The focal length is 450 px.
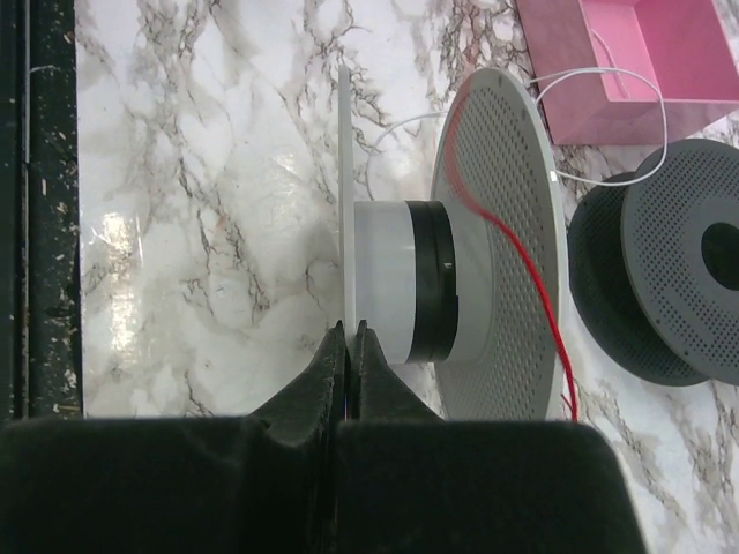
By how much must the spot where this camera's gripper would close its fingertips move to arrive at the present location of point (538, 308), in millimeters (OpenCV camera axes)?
(62, -10, 2)

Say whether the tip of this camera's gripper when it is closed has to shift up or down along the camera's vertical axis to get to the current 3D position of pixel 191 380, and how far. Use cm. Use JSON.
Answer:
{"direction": "down", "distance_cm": 4.6}

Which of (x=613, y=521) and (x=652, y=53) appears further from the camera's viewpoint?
(x=652, y=53)

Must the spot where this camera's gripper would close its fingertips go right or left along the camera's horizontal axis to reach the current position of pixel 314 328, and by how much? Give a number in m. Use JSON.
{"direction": "left", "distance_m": 0.035}

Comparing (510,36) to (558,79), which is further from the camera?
(510,36)

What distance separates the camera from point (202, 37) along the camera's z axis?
0.351 m

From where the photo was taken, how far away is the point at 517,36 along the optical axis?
43.1 centimetres

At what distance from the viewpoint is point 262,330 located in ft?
1.029

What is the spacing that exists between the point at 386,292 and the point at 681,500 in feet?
1.149

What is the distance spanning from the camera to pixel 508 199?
0.169 m

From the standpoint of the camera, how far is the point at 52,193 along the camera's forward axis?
0.310 m

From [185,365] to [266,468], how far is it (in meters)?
0.280

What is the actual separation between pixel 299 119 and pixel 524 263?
255mm

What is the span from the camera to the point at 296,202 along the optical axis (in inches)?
13.39

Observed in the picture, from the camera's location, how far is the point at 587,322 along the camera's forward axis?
37.6 cm

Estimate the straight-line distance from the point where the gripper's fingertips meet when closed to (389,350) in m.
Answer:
0.054

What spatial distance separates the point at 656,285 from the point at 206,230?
12.77 inches

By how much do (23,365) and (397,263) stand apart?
0.835ft

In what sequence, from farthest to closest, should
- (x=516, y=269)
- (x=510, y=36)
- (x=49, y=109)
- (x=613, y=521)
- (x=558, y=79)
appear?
(x=510, y=36), (x=558, y=79), (x=49, y=109), (x=516, y=269), (x=613, y=521)

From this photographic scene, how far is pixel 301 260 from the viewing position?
0.331m

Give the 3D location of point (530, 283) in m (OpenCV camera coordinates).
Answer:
(0.055, 0.001, 0.156)

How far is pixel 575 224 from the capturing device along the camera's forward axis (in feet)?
1.298

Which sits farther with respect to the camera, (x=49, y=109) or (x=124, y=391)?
(x=49, y=109)

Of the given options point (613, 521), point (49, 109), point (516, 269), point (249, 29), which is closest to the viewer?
point (613, 521)

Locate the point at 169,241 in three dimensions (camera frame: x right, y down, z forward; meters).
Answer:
(-0.140, -0.026, 0.311)

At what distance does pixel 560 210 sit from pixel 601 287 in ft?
0.867

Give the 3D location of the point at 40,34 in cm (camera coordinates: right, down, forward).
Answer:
(-24.3, -18.0, 32.8)
